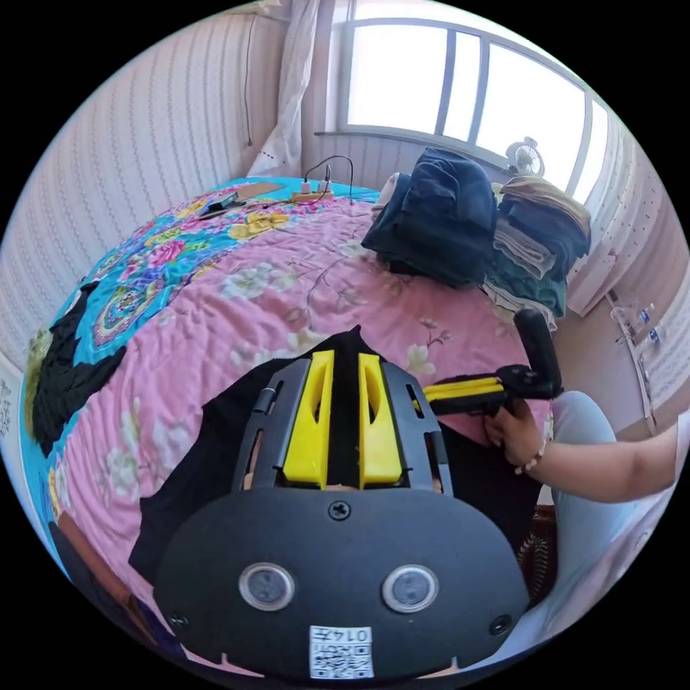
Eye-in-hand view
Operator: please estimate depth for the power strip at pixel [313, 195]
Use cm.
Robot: 76.8 cm.
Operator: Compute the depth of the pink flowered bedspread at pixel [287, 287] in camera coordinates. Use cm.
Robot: 39.5 cm.
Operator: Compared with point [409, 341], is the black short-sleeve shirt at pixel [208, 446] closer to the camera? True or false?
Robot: True.
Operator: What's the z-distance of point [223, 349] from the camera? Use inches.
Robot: 12.3 in.
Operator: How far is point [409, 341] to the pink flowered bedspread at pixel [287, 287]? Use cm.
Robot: 26.6 cm.
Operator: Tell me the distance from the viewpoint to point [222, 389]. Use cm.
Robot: 27.9 cm.
